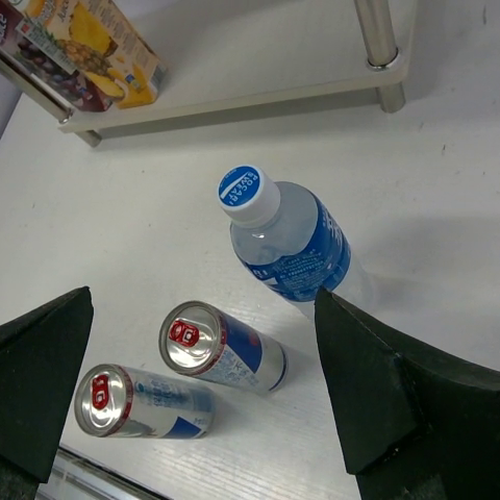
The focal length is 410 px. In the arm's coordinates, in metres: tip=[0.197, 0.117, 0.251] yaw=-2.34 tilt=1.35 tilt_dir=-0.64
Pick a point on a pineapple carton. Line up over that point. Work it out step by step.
Pineapple carton: pixel (93, 30)
Where the gripper would land: (359, 377)
Offset right in the picture ≈ -0.191 m
Offset up in the picture ≈ 0.352 m
Picture right, in the arm's axes = (cos(yaw), sin(yaw)) = (cos(-2.34), sin(-2.34)) = (-0.696, -0.718)
Picture up, in the arm's axes = (-sin(yaw), cos(yaw)) = (0.718, -0.696)
Move = offset right × picture right + offset up × picture up = -0.191 × (-0.696, -0.718) + 0.352 × (0.718, -0.696) = (0.386, -0.108) m
New position = tip + move = (0.197, 0.117) + (0.386, -0.108) = (0.583, 0.009) m
Distance to move = √(0.386² + (-0.108)²) = 0.401 m
Lined up before moving (within 0.02 m)? 0.401 ≥ 0.02, so no
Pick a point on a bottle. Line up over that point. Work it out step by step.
Bottle: pixel (289, 242)
Where the gripper would land: (359, 377)
Offset right in the picture ≈ 0.005 m (measured in the arm's xy plane; from this camera angle, the point appears left of the landing spot)
Offset up in the picture ≈ 0.056 m
Picture right, in the arm's axes = (cos(yaw), sin(yaw)) = (cos(-2.34), sin(-2.34)) = (-0.696, -0.718)
Picture up, in the arm's axes = (-sin(yaw), cos(yaw)) = (0.718, -0.696)
Move = offset right × picture right + offset up × picture up = 0.005 × (-0.696, -0.718) + 0.056 × (0.718, -0.696) = (0.037, -0.043) m
New position = tip + move = (0.197, 0.117) + (0.037, -0.043) = (0.234, 0.074) m
Distance to move = √(0.037² + (-0.043)²) = 0.057 m
Lined up before moving (within 0.02 m)? 0.057 ≥ 0.02, so no
